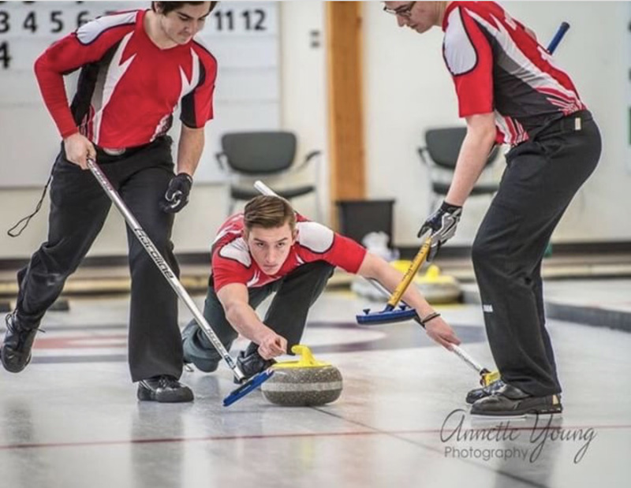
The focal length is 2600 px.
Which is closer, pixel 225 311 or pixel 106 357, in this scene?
pixel 225 311

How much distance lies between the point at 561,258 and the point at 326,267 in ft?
41.8

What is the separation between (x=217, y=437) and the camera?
6.48 meters

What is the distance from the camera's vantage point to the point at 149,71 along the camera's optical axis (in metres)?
7.75

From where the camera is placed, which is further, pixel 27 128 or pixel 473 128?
pixel 27 128

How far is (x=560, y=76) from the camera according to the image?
22.6 ft

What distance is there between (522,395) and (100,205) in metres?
1.80

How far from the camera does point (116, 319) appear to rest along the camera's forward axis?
14.3 meters

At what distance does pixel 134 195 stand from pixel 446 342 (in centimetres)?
118

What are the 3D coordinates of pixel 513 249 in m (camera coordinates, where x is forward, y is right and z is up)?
(6.87, 0.52, -0.01)

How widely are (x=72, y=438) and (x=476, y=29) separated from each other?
147 cm

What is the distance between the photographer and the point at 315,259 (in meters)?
8.11

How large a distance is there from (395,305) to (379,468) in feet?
5.86

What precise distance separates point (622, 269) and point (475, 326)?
6842 mm

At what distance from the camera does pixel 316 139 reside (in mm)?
20734

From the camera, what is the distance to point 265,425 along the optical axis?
6.84 metres

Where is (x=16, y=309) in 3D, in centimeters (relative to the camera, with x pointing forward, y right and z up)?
(869, -100, -22)

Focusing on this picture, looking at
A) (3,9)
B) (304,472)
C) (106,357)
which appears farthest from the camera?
(3,9)

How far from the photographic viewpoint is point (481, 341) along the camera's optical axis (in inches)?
439

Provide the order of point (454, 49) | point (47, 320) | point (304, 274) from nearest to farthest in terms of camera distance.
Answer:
point (454, 49)
point (304, 274)
point (47, 320)

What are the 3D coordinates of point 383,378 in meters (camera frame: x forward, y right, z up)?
(8.84, 0.23, -0.46)

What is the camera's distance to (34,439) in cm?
653

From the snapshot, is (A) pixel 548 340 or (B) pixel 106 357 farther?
(B) pixel 106 357
